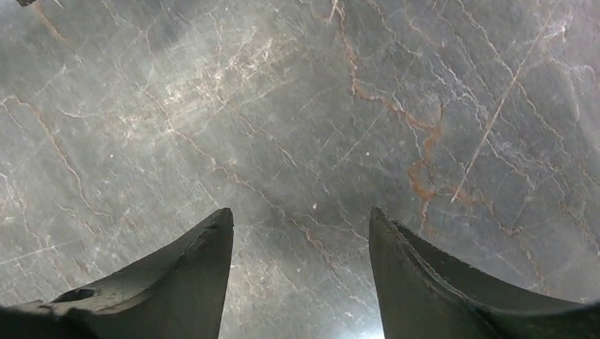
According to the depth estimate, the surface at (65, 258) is 19.1 centimeters from the camera.
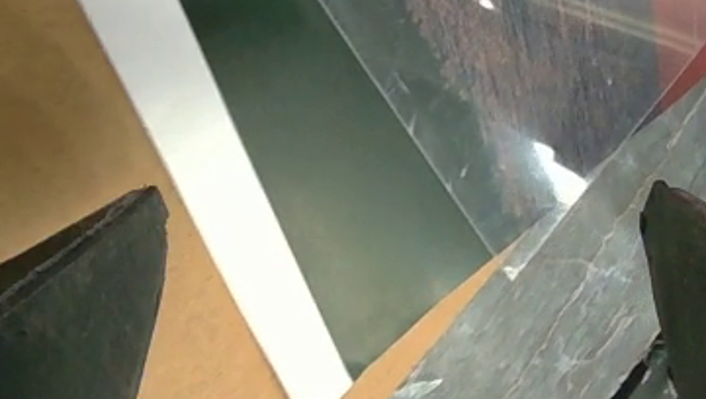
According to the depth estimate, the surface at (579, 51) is 23.5 centimeters from the camera.
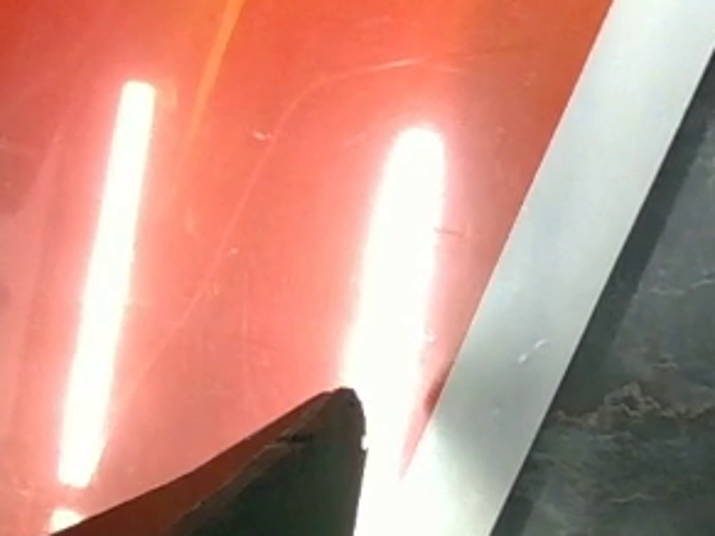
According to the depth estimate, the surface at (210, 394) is 18.9 centimeters from the camera.
